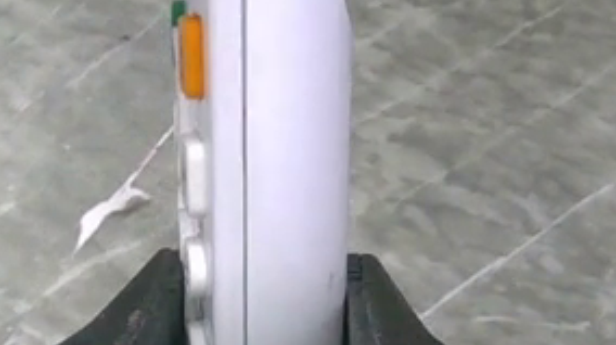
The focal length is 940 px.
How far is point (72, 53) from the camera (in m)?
0.38
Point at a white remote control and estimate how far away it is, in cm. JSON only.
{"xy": [263, 20], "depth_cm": 10.1}
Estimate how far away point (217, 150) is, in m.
0.10
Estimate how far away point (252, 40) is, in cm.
10.1
